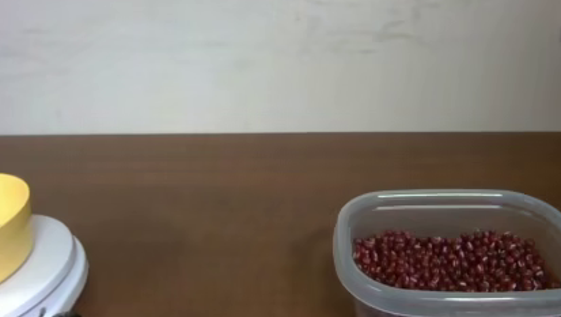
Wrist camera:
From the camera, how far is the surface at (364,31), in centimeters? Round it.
roughly 57 cm
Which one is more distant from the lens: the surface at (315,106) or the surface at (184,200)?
the surface at (315,106)
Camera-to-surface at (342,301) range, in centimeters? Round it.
roughly 34 cm
